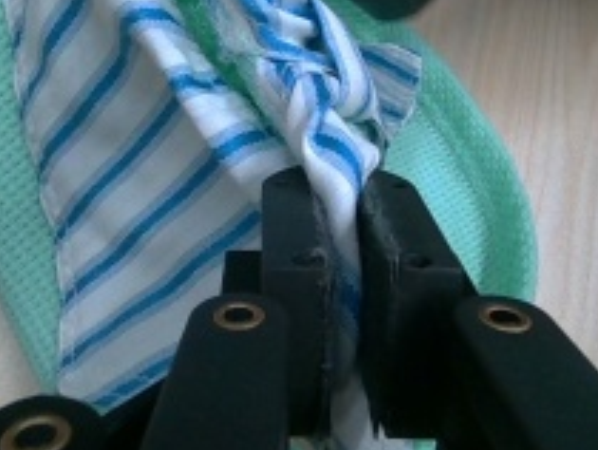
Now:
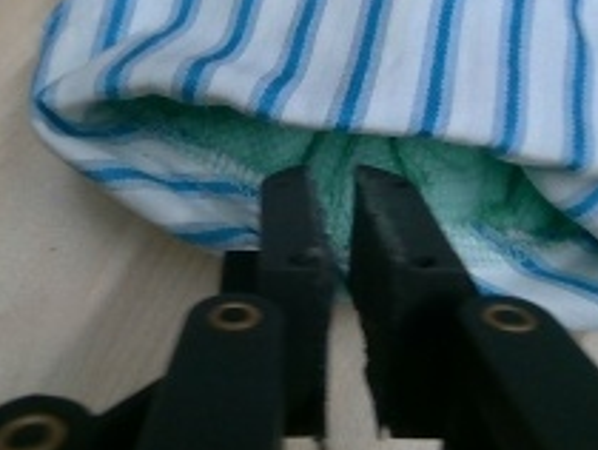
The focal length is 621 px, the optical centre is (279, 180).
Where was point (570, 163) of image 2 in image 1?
hidden
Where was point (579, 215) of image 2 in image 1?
hidden
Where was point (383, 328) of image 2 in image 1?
on the gripper
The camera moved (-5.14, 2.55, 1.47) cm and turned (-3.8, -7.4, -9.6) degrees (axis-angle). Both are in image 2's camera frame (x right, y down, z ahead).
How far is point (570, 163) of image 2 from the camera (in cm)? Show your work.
Match in image 1: hidden, so can't triangulate
Depth: about 9.9 cm
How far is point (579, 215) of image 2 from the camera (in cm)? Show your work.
Match in image 1: hidden, so can't triangulate
Depth: about 10.5 cm
